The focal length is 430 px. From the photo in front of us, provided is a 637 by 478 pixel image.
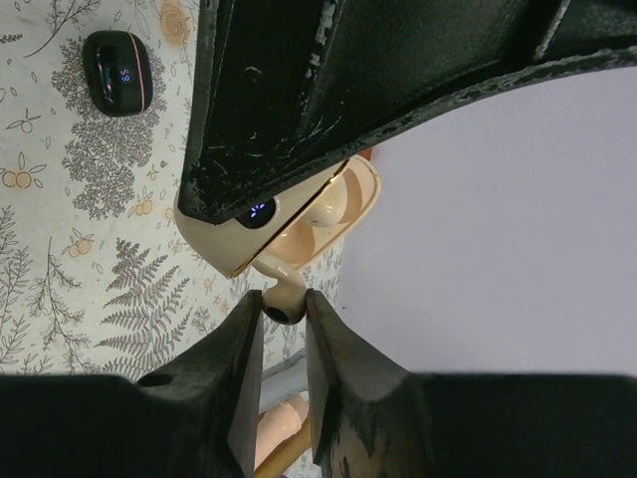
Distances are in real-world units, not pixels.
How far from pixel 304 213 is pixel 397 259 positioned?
56.0 cm

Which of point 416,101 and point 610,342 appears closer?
point 416,101

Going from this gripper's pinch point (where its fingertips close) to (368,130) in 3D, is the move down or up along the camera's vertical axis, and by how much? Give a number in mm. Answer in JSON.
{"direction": "up", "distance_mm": 44}

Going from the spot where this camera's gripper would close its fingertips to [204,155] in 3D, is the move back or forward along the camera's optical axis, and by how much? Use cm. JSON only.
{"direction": "back", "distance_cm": 4.6}

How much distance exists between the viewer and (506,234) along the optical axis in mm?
585

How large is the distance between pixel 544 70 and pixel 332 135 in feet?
0.138

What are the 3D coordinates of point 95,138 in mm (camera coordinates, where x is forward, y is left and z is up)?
(283, 153, 69)

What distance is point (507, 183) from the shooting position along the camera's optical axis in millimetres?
577

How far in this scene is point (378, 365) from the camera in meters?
0.081

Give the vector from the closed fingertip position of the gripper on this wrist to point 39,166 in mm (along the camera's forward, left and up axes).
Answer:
(105, 161, 65)

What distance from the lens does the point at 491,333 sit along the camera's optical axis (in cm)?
61.2

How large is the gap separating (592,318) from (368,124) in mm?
575

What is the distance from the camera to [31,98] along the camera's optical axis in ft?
0.794

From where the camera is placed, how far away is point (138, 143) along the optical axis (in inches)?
12.41

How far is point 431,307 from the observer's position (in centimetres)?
64.7

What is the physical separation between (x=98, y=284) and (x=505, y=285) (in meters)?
0.505

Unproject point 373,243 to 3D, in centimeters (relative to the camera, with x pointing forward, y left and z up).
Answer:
(67.5, -8.3, -0.7)

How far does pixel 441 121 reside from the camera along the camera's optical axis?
1.984 ft

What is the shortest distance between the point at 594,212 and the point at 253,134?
55.6 centimetres

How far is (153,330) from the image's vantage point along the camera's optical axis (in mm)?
360

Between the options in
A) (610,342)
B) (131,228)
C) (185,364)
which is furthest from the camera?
(610,342)

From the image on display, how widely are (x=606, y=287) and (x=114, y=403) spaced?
62.6 centimetres

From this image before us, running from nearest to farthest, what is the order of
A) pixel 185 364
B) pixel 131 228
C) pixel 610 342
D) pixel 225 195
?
pixel 185 364
pixel 225 195
pixel 131 228
pixel 610 342

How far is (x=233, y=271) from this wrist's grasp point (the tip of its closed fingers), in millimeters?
28

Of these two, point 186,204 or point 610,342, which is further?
point 610,342

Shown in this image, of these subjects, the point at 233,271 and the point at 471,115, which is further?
the point at 471,115

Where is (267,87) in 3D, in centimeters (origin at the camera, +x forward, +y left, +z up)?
(9.3, 1.1, 3.3)
